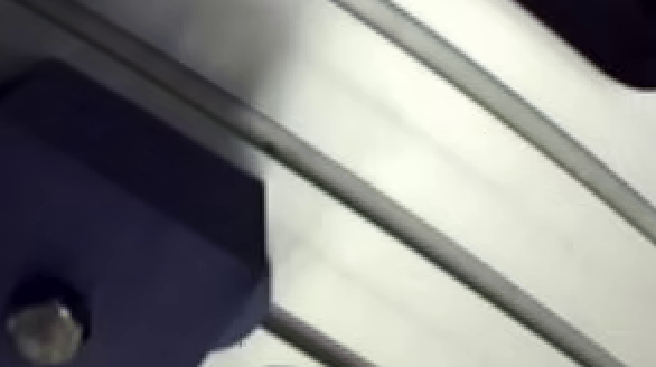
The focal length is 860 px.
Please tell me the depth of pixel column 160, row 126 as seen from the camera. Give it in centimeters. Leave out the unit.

24.7

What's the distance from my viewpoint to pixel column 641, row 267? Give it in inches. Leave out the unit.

11.1

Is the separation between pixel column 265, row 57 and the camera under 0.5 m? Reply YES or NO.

YES

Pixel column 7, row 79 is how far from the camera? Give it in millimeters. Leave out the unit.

245

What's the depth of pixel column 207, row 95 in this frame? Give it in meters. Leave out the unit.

0.259

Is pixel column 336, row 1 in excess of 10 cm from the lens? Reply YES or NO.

YES

